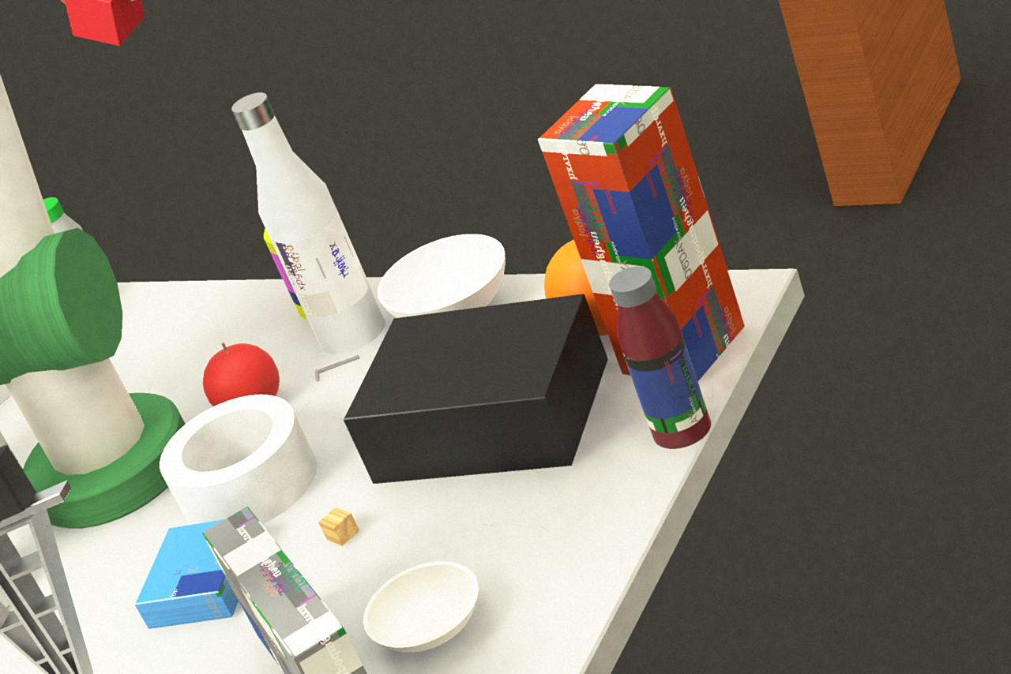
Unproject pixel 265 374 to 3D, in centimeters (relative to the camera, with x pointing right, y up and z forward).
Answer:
(-19.6, -3.1, 153.4)

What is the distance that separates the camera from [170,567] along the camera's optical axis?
4.507ft

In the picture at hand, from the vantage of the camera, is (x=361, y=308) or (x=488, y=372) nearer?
(x=488, y=372)

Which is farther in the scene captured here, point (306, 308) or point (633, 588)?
point (306, 308)

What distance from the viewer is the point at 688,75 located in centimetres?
335.3

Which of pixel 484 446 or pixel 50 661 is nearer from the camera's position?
pixel 50 661

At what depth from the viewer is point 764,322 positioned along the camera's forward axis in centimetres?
143.1

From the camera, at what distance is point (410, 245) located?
3167mm

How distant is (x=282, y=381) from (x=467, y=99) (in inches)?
80.39

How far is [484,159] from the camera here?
3340mm

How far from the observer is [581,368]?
1.401m

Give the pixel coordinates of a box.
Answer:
(280, 600)

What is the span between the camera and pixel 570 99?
342.8cm

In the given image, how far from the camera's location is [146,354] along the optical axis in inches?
67.17

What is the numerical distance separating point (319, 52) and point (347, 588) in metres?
2.805

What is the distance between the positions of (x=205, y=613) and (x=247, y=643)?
49 millimetres

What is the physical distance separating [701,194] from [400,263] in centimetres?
34.0

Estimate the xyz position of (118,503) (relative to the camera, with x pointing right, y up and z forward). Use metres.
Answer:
(-0.306, -0.132, 1.486)
